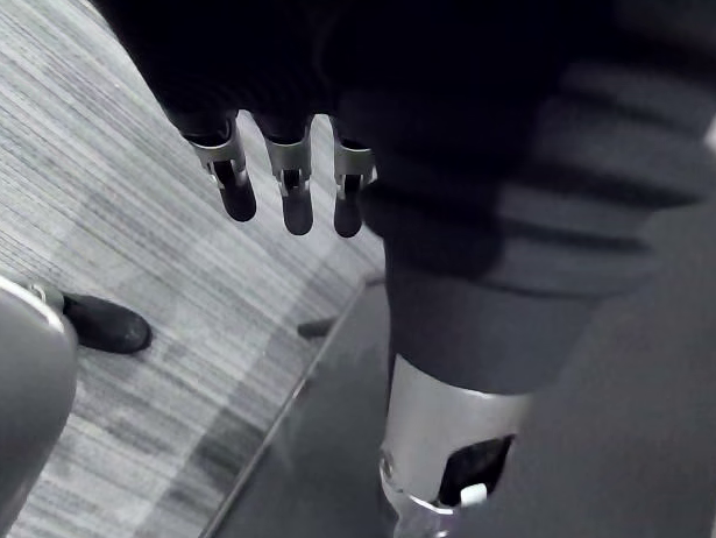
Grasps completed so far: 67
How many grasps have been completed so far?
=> 67 grasps
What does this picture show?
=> A close-up view of a robot hand with dark-tipped metal fingers above a streaky grey floor, next to a dark ribbed sleeve-like part with a silvery section at its end.
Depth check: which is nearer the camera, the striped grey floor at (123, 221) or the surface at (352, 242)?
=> striped grey floor at (123, 221)
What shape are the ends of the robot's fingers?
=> Rounded
